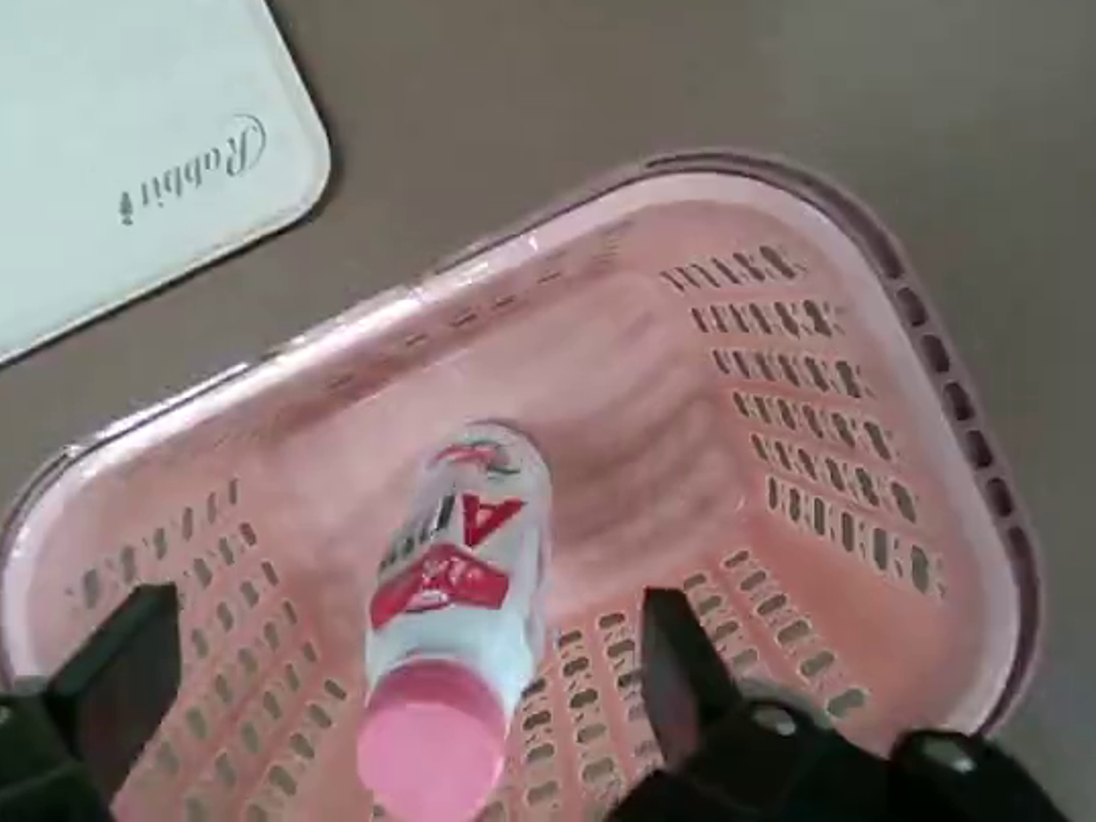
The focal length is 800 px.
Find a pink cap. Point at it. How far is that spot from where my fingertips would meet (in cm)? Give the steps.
Where the fingertips would meet: pixel (416, 600), depth ≈ 15.6 cm
Pink cap: pixel (429, 749), depth ≈ 16.4 cm
Forward = object depth - fingertip depth = 16.4 - 15.6 = 0.8 cm
Right of the fingertips ≈ 0.2 cm
Down from the fingertips ≈ 3.4 cm
Total distance = √(forward² + right² + down²) = √(0.8² + 0.2² + 3.4²) = 3.5 cm
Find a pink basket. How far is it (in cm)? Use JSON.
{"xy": [711, 337], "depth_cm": 35.9}
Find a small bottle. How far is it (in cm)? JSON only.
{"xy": [458, 606], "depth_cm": 19.9}
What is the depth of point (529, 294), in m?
0.39
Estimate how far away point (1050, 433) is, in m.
0.38
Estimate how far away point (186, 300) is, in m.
0.41
